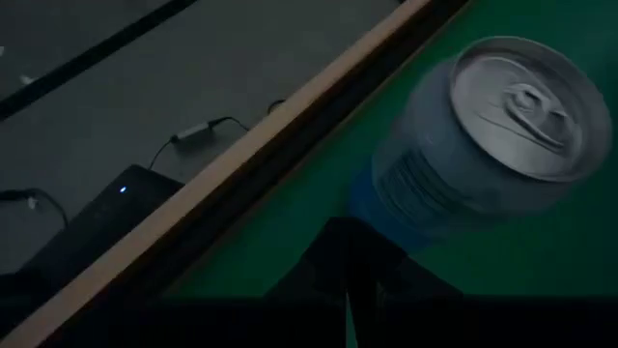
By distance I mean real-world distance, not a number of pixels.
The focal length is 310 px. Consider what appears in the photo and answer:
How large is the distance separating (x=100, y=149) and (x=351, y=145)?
44.67 inches

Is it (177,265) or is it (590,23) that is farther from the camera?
(590,23)

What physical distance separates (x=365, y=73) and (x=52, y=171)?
3.927 feet

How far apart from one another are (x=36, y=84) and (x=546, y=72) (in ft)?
4.975

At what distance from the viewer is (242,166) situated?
0.199 meters

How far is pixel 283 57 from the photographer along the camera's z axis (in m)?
1.284

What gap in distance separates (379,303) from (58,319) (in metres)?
0.179

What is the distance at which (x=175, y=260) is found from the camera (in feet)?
0.586

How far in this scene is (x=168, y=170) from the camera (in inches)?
42.13

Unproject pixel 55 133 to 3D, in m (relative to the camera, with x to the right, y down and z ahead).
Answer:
(-0.888, -0.152, 1.073)

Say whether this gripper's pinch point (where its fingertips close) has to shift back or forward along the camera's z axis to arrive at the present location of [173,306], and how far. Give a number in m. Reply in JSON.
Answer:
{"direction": "back", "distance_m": 0.075}

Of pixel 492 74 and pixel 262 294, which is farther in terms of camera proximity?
pixel 262 294

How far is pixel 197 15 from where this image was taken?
1314 millimetres

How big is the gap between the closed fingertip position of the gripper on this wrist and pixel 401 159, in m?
0.042

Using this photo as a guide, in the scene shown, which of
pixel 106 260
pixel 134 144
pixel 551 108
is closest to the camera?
pixel 551 108

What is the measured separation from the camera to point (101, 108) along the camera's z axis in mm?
1125

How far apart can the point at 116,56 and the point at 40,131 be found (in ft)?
1.266

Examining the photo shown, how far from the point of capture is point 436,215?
0.128 m

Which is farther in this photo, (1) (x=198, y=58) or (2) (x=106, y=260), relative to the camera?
(1) (x=198, y=58)

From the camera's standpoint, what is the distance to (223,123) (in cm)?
115.6

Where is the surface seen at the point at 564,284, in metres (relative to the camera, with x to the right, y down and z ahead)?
(0.173, 0.073, 0.211)

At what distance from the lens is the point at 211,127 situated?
3.763 ft

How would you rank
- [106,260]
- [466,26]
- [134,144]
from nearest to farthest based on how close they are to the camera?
[106,260], [466,26], [134,144]

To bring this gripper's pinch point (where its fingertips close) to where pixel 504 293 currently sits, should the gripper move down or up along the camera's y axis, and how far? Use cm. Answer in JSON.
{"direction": "down", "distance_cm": 5.8}

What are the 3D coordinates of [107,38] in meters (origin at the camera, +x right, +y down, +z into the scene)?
(-0.809, -0.554, 1.228)

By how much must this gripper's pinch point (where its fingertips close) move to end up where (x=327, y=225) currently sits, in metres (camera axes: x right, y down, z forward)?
(-0.005, -0.004, -0.013)

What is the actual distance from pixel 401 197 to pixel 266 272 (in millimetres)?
99
